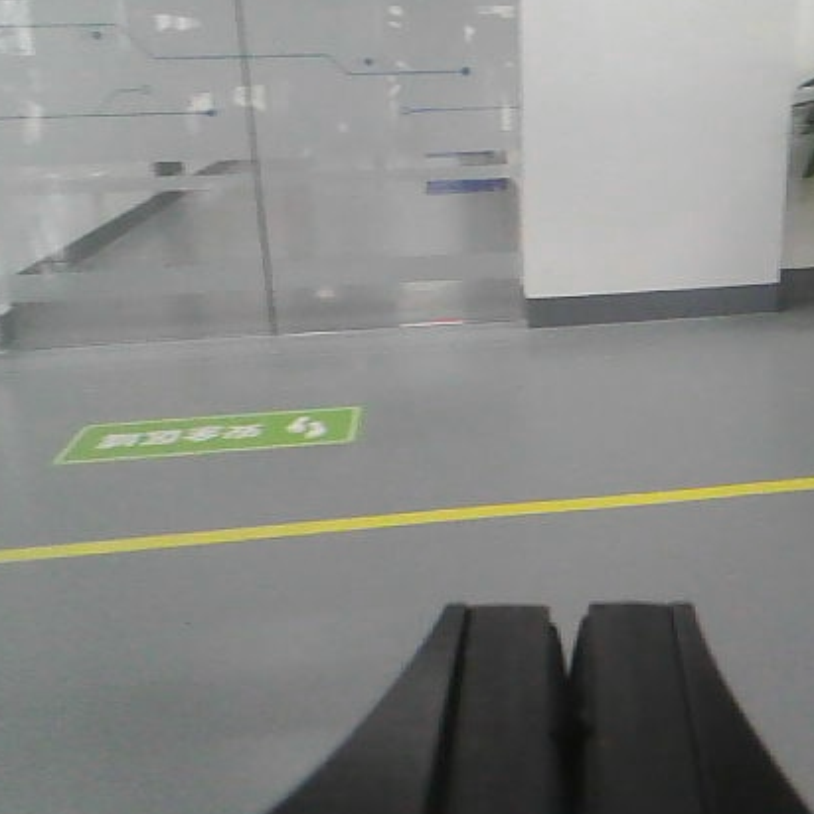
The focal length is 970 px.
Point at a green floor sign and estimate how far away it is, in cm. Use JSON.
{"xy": [289, 427], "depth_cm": 256.2}
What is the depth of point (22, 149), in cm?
298.9
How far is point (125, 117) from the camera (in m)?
3.005
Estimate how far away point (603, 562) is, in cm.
190.2
